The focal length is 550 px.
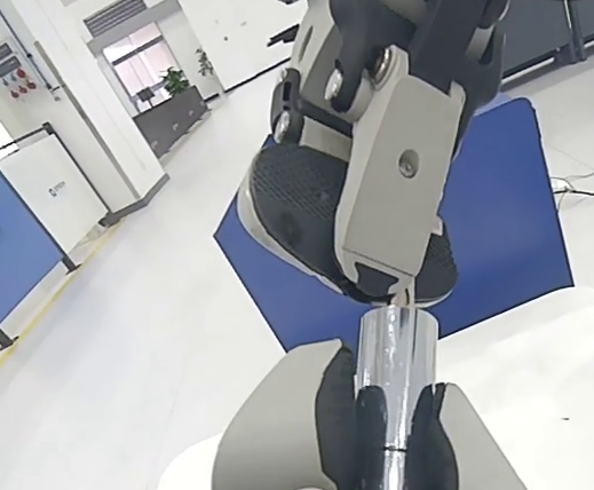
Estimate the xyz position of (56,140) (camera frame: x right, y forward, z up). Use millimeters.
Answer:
(-2346, 6247, 980)

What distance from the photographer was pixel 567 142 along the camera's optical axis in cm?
281.9

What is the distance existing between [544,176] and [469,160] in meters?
0.099

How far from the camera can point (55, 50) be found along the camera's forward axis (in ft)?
19.563

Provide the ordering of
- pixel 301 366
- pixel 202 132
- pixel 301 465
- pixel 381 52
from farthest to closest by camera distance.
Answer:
pixel 202 132
pixel 381 52
pixel 301 366
pixel 301 465

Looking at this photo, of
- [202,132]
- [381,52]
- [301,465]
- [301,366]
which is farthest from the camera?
[202,132]

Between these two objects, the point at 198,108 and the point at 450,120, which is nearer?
the point at 450,120

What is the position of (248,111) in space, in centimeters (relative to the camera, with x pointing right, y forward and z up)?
(-52.9, 717.8, 150.5)

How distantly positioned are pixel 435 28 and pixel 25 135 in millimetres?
6408

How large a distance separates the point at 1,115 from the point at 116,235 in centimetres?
141.8

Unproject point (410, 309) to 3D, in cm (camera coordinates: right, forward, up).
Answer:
(2.5, 12.5, -1.4)

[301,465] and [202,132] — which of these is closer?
[301,465]

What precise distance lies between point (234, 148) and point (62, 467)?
4.811 m

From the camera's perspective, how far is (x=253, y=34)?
746.3 cm

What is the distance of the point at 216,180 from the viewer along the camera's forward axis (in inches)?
246.07

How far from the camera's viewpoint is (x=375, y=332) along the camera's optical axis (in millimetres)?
122

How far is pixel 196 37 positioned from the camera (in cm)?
755.9

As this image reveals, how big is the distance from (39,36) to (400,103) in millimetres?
6376

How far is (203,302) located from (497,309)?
2579 millimetres

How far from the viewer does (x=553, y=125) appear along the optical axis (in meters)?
3.117

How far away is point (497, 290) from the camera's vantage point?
0.713 metres

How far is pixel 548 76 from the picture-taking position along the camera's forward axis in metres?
4.021

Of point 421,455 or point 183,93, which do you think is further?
point 183,93
